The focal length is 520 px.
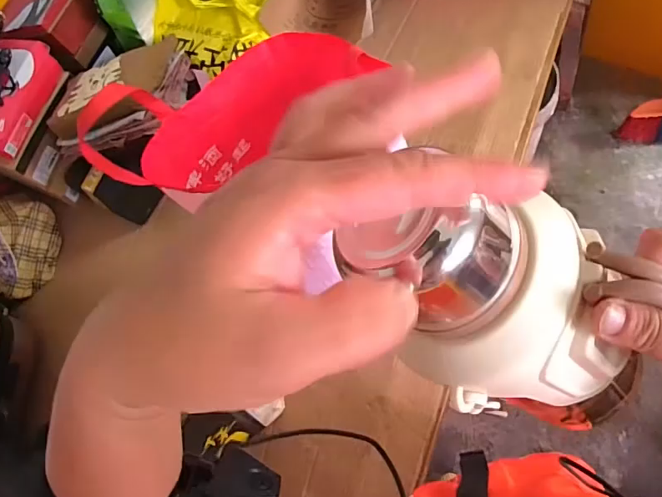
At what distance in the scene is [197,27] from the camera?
105.0 cm

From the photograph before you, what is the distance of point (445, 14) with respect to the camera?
1049 mm

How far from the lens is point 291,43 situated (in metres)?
0.612

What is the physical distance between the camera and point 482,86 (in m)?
0.163

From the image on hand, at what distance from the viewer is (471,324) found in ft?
0.660

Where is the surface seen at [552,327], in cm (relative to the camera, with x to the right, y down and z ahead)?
(9.0, 3.2, 19.3)

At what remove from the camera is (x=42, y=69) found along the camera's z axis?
91.9 centimetres

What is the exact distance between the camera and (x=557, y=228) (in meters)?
0.203

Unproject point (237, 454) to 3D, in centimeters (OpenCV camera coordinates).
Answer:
(-4.6, 8.8, 21.3)

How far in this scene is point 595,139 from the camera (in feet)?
4.432

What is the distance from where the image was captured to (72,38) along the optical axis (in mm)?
999
